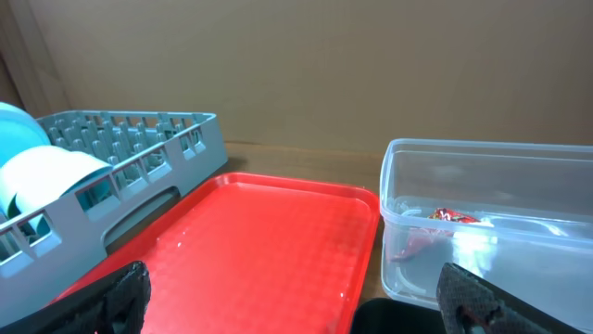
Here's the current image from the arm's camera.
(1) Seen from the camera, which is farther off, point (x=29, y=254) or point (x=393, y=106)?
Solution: Point (x=393, y=106)
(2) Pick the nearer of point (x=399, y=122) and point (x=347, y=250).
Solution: Point (x=347, y=250)
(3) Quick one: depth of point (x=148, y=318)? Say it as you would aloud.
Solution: Two hundred ninety-nine millimetres
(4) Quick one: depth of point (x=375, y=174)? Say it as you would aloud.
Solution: Five hundred thirty-one millimetres
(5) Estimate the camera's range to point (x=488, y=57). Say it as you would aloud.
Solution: Four hundred eighty-one millimetres
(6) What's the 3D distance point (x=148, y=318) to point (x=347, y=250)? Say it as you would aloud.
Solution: Two hundred twenty-seven millimetres
